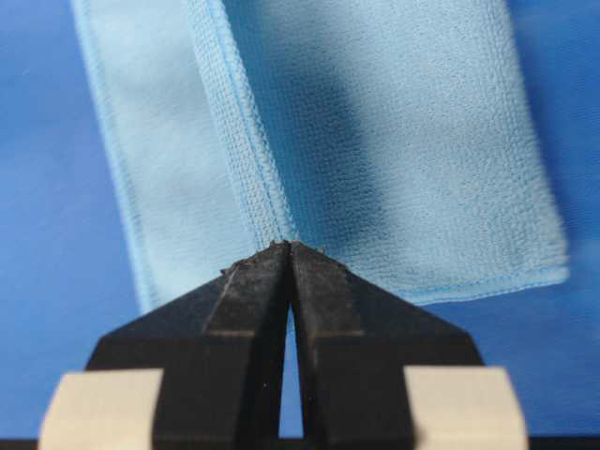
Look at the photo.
the pale sky-blue microfibre towel at (394,141) depth: 19.6 cm
distance camera to the spot at pixel (313,91): 19.7 cm
the spot at pixel (388,300) vs the spot at pixel (577,279) closest: The spot at pixel (388,300)
viewer distance to the spot at pixel (415,149): 19.6 cm
estimated depth of the spot at pixel (93,74): 21.4 cm
